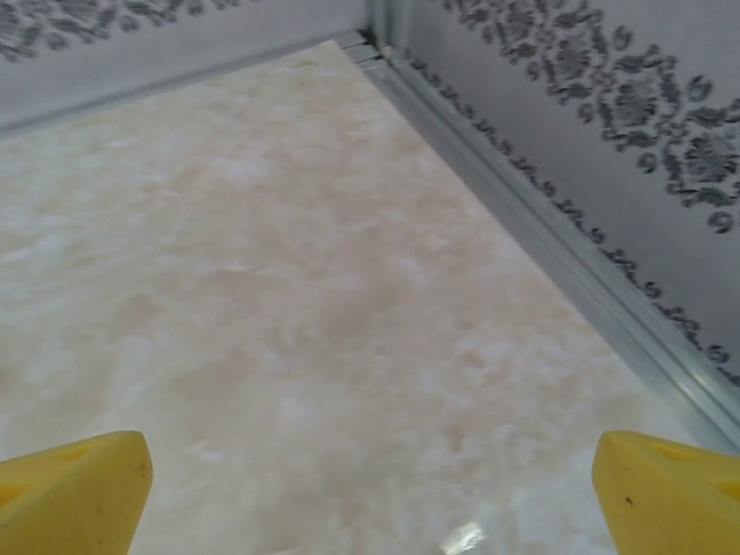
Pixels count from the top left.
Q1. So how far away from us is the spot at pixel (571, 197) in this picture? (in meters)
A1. It's about 0.369 meters away.

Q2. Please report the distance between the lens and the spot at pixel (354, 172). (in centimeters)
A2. Roughly 35.0 centimeters.

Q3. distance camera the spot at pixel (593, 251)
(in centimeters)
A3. 33.0 centimeters.

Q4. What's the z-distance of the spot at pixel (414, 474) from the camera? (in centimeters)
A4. 23.5 centimeters from the camera.

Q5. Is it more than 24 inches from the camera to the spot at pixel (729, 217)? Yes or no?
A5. no

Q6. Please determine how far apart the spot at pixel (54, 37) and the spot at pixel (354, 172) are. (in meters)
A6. Straight line: 0.265 meters.

